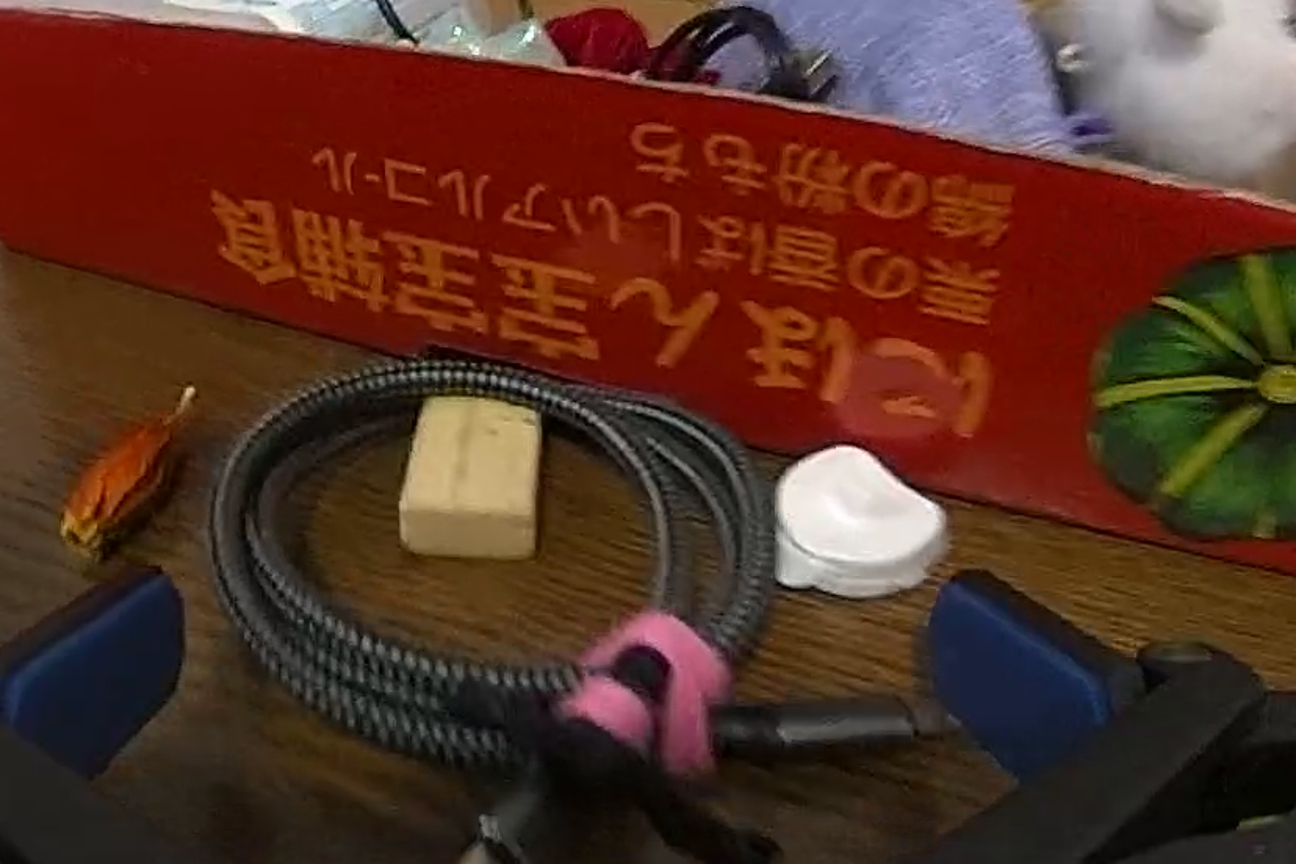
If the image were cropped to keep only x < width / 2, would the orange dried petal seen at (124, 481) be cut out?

no

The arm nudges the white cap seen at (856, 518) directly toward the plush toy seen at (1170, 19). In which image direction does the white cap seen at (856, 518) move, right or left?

right

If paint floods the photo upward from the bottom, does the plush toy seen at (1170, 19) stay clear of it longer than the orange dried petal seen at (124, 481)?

yes

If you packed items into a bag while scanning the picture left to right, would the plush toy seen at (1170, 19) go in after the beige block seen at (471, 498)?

yes

